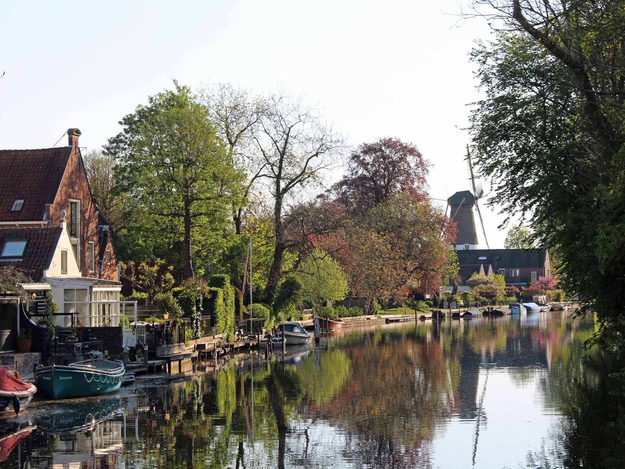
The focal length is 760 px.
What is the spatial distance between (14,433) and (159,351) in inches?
595

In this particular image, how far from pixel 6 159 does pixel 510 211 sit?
31.4 meters

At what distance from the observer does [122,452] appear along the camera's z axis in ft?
58.4

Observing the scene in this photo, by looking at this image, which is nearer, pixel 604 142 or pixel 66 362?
pixel 604 142

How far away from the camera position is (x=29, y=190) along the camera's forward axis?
143 ft

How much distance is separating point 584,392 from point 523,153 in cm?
863

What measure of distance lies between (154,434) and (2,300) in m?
12.0

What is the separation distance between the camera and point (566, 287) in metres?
25.3

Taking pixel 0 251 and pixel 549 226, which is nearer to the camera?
pixel 549 226

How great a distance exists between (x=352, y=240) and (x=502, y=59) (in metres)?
43.8

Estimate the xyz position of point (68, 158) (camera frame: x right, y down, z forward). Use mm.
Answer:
(-14508, -4549, 45119)

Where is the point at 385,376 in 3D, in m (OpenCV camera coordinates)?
(3.17, 6.16, 32.79)

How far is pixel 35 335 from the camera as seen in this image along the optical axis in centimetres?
2921

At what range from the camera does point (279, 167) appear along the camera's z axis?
2203 inches

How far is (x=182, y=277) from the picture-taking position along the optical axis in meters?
56.0

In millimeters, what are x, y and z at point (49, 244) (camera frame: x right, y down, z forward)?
(-12414, 469, 35686)

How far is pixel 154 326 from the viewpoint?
36230mm

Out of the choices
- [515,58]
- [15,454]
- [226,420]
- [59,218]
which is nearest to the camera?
[15,454]

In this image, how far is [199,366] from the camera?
124 feet

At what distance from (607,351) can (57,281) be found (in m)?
26.0

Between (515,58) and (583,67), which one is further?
(515,58)

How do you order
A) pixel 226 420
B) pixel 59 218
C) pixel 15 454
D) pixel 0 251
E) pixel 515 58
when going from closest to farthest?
pixel 15 454, pixel 226 420, pixel 515 58, pixel 0 251, pixel 59 218

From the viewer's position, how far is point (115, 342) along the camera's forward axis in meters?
32.3
